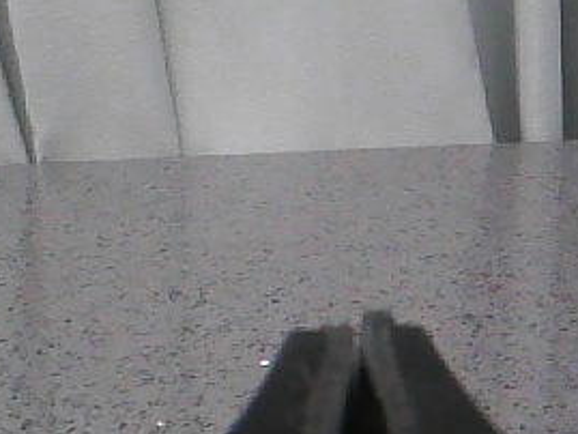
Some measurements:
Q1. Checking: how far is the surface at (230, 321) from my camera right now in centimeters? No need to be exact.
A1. ~42 centimetres

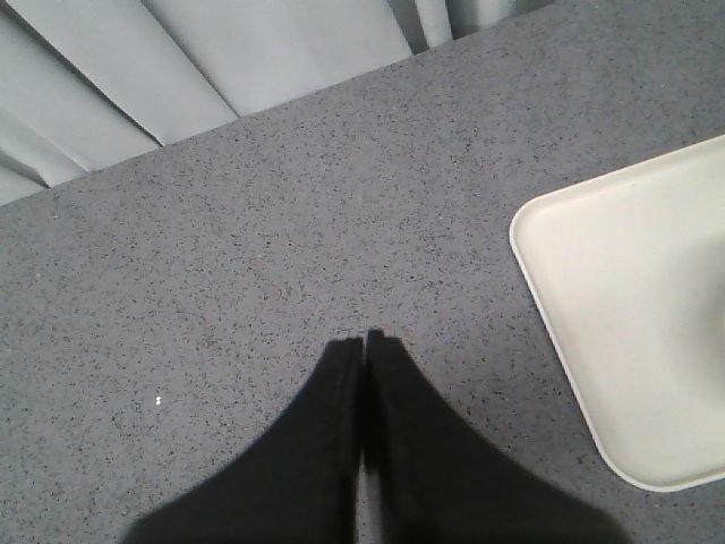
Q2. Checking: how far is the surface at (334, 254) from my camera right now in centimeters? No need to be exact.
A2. ~48 centimetres

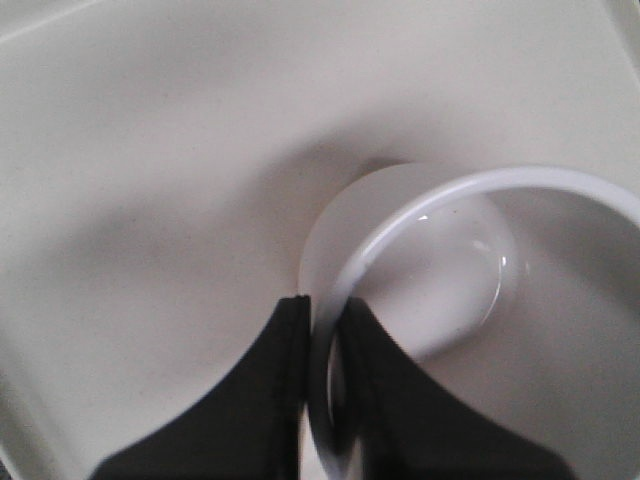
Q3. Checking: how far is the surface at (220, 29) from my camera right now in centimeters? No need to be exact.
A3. ~19 centimetres

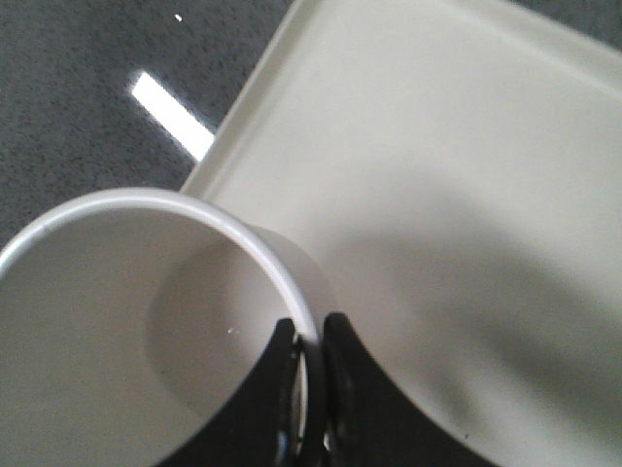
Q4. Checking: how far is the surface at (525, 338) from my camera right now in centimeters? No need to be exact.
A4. ~20 centimetres

